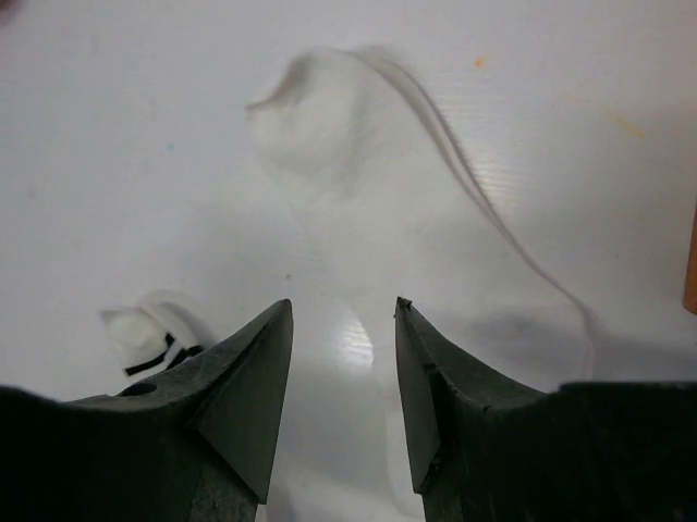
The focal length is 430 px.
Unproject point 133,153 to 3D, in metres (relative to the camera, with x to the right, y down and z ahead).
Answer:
(-0.159, -0.075, 0.301)

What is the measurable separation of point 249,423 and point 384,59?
187mm

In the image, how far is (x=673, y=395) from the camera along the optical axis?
0.110ft

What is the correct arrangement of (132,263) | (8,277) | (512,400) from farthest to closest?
(8,277) → (132,263) → (512,400)

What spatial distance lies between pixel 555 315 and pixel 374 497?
138 millimetres

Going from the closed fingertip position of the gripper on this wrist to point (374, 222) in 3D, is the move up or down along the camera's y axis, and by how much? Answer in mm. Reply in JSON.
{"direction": "up", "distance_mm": 37}

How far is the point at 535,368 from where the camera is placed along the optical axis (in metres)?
0.192

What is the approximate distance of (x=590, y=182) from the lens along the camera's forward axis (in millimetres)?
179

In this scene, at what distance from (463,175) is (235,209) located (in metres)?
0.139

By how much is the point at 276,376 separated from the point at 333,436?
13.7cm

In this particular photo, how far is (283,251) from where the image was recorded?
0.817ft

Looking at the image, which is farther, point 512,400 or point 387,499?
point 387,499

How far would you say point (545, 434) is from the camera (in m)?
0.038

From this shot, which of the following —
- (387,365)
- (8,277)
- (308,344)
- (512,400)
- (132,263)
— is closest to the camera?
(512,400)

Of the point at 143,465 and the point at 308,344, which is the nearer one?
the point at 143,465

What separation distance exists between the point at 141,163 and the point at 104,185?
4.3 centimetres

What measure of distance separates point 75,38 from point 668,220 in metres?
0.402

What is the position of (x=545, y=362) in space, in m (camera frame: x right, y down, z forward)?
(0.084, 0.046, 0.190)

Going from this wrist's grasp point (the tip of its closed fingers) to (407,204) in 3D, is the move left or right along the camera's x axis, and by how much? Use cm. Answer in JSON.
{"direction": "right", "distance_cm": 3.1}

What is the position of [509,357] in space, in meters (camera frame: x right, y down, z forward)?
(0.070, 0.045, 0.197)

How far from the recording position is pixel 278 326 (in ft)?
0.411

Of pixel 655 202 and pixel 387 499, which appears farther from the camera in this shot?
pixel 387 499

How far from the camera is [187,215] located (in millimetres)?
281

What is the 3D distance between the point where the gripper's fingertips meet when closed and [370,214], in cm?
8.6

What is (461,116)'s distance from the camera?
0.201 meters

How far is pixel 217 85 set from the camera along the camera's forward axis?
10.41 inches

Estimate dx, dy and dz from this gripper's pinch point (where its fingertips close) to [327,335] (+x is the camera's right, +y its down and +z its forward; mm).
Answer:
(-12, 24, 90)
